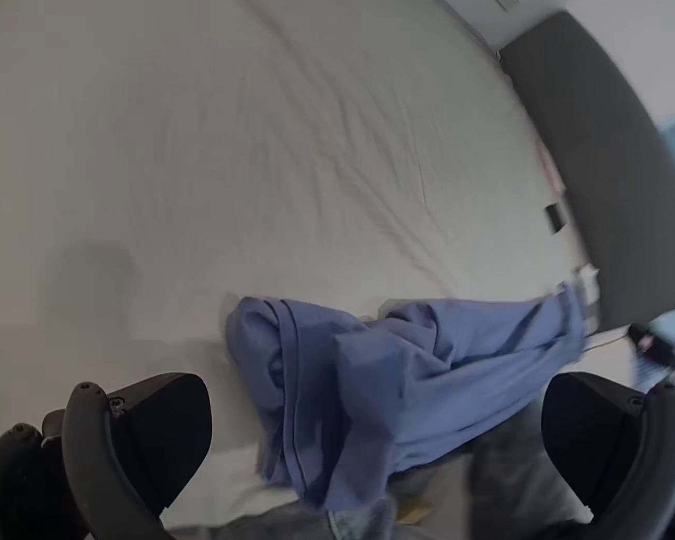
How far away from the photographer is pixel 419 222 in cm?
27.0

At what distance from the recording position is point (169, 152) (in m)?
0.15

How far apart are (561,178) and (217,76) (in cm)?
125.9

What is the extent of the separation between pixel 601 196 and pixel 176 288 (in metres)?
1.26

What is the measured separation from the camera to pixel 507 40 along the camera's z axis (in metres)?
1.06

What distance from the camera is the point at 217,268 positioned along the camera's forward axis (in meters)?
0.15

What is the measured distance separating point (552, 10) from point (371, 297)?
70.47 inches

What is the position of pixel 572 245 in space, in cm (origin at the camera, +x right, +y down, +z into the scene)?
(75.3, -6.0, 74.7)

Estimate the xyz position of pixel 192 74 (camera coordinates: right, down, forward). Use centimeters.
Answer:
(-11.3, -13.8, 17.0)

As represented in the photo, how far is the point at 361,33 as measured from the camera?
330 millimetres

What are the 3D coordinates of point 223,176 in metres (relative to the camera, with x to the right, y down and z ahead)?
(-0.072, -0.056, 0.170)

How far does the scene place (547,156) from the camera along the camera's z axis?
918 mm

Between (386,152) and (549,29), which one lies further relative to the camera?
(549,29)

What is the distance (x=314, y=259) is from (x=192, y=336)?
0.09 metres

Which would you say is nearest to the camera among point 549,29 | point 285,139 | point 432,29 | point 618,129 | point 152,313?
point 152,313

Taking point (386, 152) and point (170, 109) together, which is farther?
point (386, 152)

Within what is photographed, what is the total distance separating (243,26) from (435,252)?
29.2 cm

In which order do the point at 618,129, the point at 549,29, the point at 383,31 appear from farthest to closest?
the point at 549,29 → the point at 618,129 → the point at 383,31

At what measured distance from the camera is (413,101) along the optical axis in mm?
342

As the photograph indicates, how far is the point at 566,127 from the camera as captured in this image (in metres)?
0.87

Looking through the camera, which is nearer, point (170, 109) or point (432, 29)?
point (170, 109)

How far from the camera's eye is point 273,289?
0.17m

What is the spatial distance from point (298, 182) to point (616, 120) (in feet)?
4.24
